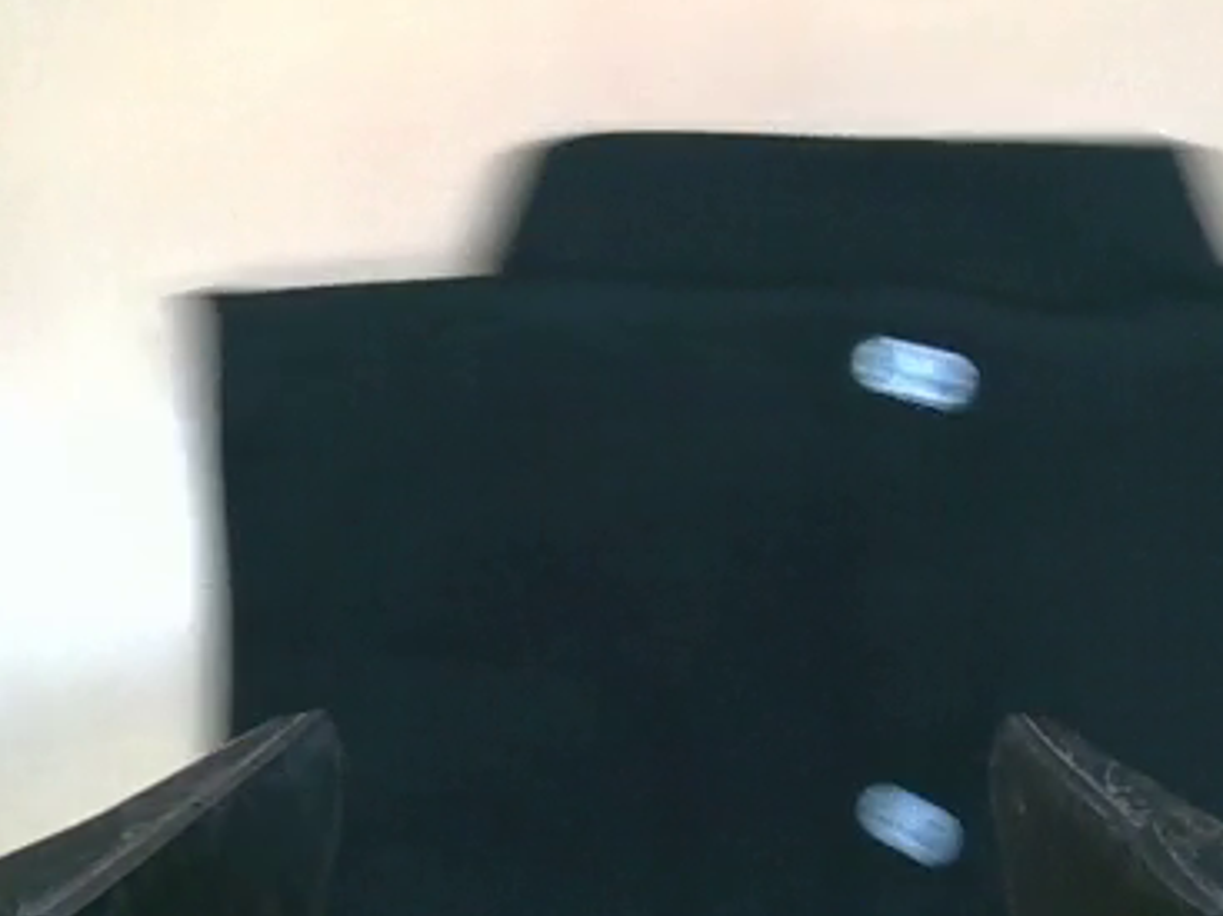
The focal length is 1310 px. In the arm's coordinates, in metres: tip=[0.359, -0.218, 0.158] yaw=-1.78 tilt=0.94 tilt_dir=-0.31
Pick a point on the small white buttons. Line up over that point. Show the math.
Small white buttons: at (908, 378)
Going straight down, the gripper lands at: (607, 697)
Gap right in the picture ≈ 0.068 m
Gap up in the picture ≈ 0.071 m
Picture right, in the arm's axes = (cos(yaw), sin(yaw)) = (cos(-1.78), sin(-1.78)) = (-0.208, -0.978)
Picture up, in the arm's axes = (-sin(yaw), cos(yaw)) = (0.978, -0.208)
Move = gap right × picture right + gap up × picture up = 0.068 × (-0.208, -0.978) + 0.071 × (0.978, -0.208) = (0.055, -0.081) m
Target = tip + move = (0.359, -0.218) + (0.055, -0.081) = (0.414, -0.299) m
Length of the move = √(0.055² + (-0.081)²) = 0.098 m
Lined up to begin with (within 0.02 m)? 0.098 ≥ 0.02, so no
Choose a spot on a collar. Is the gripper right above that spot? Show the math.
Collar: at (858, 194)
Going straight down, the gripper lands at: (607, 697)
Gap right in the picture ≈ 0.058 m
Gap up in the picture ≈ 0.115 m
Picture right, in the arm's axes = (cos(yaw), sin(yaw)) = (cos(-1.78), sin(-1.78)) = (-0.208, -0.978)
Picture up, in the arm's axes = (-sin(yaw), cos(yaw)) = (0.978, -0.208)
Move = gap right × picture right + gap up × picture up = 0.058 × (-0.208, -0.978) + 0.115 × (0.978, -0.208) = (0.100, -0.081) m
Target = tip + move = (0.359, -0.218) + (0.100, -0.081) = (0.459, -0.299) m
Length of the move = √(0.100² + (-0.081)²) = 0.129 m
Lined up (within 0.02 m)? 0.129 ≥ 0.02, so no
